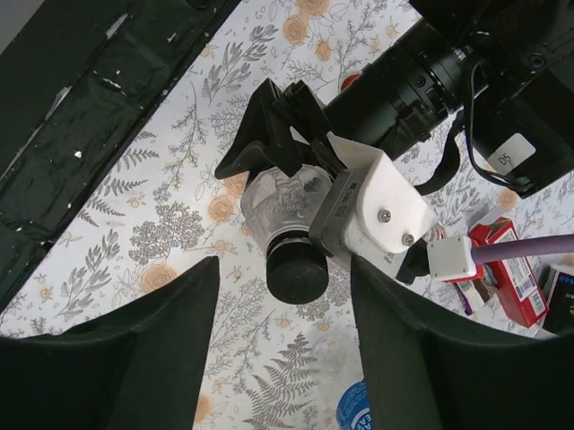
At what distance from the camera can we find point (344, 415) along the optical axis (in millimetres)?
366

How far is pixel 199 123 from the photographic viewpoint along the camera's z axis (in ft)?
1.229

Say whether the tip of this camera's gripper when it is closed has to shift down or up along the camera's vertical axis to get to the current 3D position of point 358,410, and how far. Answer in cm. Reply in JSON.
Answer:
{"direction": "down", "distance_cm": 17.6}

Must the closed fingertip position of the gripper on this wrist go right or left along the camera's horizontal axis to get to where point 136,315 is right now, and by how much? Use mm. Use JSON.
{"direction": "left", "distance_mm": 35}

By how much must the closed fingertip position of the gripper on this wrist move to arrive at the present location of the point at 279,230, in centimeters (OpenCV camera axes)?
(-0.3, -1.3, 2.9)

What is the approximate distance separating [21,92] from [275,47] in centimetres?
25.1

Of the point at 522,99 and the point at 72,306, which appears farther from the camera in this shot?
the point at 72,306

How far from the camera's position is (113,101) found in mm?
347

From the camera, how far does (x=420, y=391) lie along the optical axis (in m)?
0.070

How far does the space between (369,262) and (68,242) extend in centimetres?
33.6

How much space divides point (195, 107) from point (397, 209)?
28.5cm

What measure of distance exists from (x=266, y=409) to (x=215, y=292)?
40.1 centimetres

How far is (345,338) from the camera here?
0.488 m

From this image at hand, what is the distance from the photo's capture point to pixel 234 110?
0.383m

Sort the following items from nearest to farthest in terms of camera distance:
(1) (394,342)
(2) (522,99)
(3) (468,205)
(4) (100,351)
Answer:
(4) (100,351) → (1) (394,342) → (2) (522,99) → (3) (468,205)

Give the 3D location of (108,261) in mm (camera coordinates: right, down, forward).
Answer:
(-189, 45, 372)

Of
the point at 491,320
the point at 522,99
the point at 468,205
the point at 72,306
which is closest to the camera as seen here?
the point at 522,99

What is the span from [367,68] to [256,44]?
20.9cm

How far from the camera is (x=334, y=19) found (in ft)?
1.310

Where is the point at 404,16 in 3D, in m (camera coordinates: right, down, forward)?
(0.142, -0.247, 0.425)

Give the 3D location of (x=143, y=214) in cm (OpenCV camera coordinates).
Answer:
(-15.3, -0.5, 37.4)

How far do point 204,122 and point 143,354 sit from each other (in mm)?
337

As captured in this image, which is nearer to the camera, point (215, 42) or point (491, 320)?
point (215, 42)

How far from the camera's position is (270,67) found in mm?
387

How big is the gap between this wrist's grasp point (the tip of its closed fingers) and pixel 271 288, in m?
0.021

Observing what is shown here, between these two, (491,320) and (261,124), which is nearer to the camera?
(261,124)

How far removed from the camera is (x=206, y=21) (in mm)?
361
